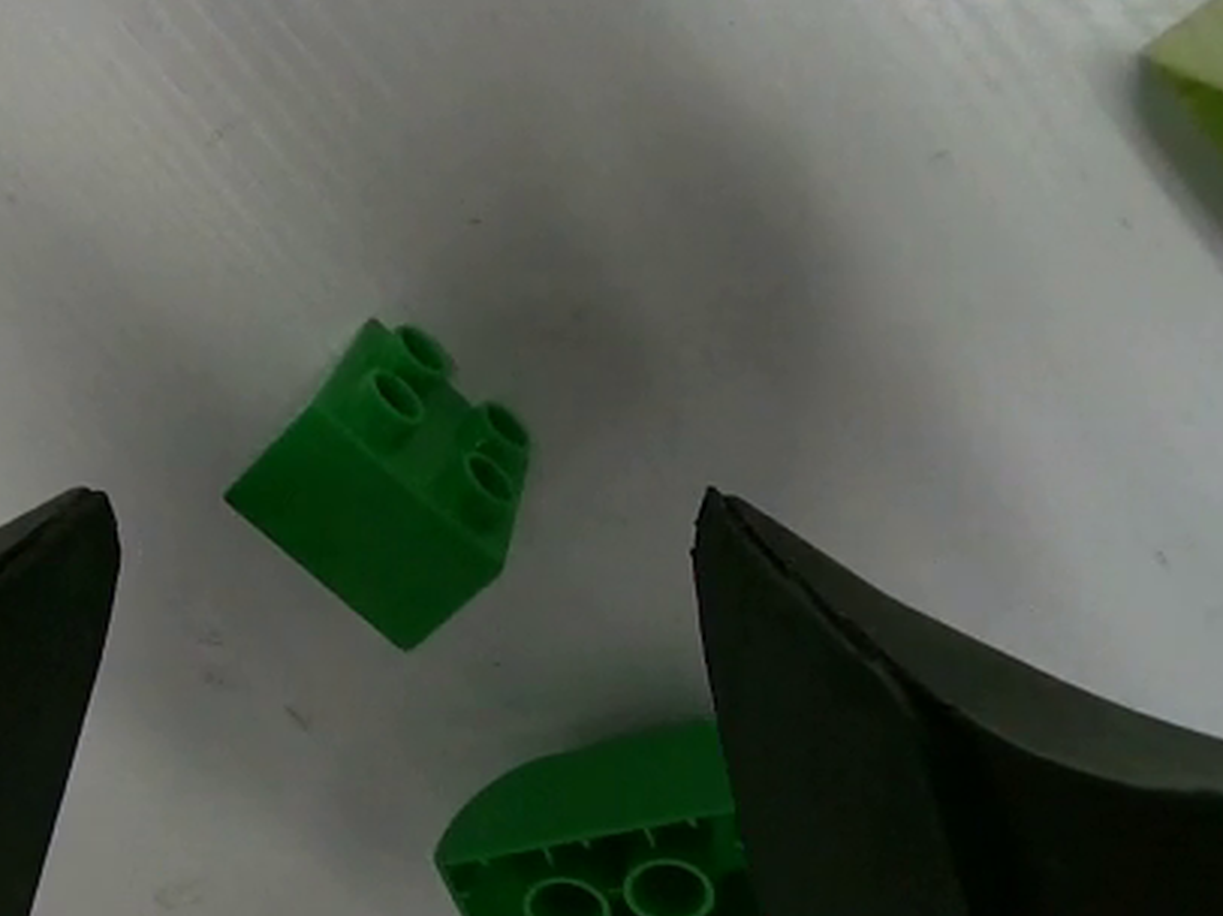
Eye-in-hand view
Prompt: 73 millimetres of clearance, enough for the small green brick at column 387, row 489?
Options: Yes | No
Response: Yes

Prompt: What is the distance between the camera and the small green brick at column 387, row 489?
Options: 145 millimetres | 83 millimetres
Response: 145 millimetres

